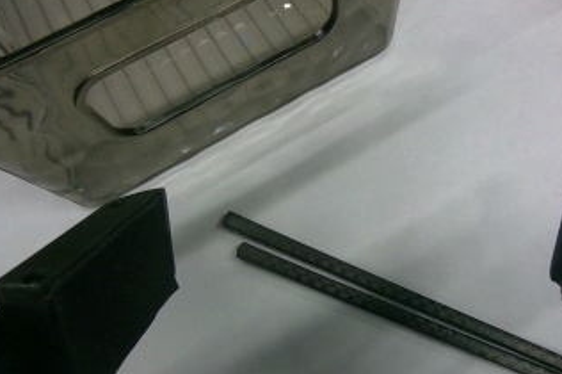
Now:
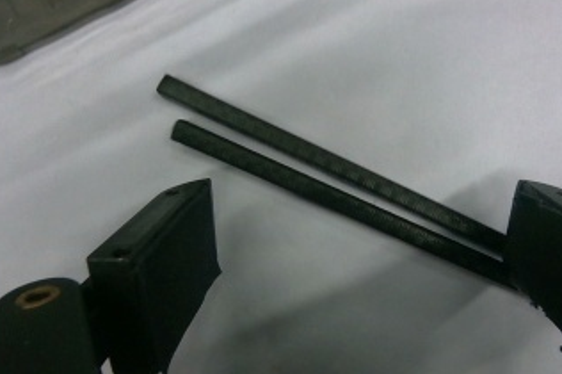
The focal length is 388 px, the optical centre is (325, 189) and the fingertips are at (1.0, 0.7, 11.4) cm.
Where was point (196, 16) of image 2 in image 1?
[249, 164]
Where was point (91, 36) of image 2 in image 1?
[168, 181]
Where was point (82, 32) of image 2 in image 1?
[161, 178]
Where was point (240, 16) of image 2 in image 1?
[284, 163]
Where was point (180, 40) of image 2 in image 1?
[238, 183]
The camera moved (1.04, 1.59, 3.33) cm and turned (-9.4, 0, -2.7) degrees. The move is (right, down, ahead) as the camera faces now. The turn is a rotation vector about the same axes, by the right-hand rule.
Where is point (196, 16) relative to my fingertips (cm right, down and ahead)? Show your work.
Same point in image 1: (249, 164)
Lens distortion: small
Without the rotation = (249, 164) rotated by (9.4, 0, 2.7) degrees = (250, 95)
Disparity in y = 95 - 16 = 79 px
Pixels from centre = 95 - 189 = -94 px
Depth = (focal length * move down - pixels from centre * move ahead) / disparity = (388 * 1.59 - (-94) * 3.33) / 79 = (616.92 - (-313.02)) / 79 = 929.94 / 79 = 11.8 cm
Right of the camera = (x - centre x) * depth / focal length = (196 - 325) * 11.8 / 388 = -3.9 cm
Down from the camera = (y - centre y) * depth / focal length = (16 - 189) * 11.8 / 388 = -5.3 cm
Offset = (right, down, depth) - fingertips = (-3.9, -5.3, 11.8) - (1.0, 0.7, 11.4) = (-4.9, -6.0, 0.4) cm
Would closing now pinch that exact spot? no
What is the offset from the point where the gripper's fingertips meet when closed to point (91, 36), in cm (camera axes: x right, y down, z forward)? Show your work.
Same point in image 1: (168, 181)
Lens distortion: small
Without the rotation = (168, 181) rotated by (9.4, 0, 2.7) degrees = (167, 109)
Disparity in x = 167 - 91 = 76 px
Pixels from centre = 167 - 325 = -158 px
Depth = (focal length * move right - pixels from centre * move ahead) / disparity = (388 * 1.04 - (-158) * 3.33) / 76 = (403.52 - (-526.14)) / 76 = 929.66 / 76 = 12.2 cm
Right of the camera ~ -7.5 cm
Down from the camera ~ -4.9 cm
Offset = (right, down, depth) - fingertips = (-7.5, -4.9, 12.2) - (1.0, 0.7, 11.4) = (-8.5, -5.6, 0.8) cm
Would closing now pinch that exact spot? no
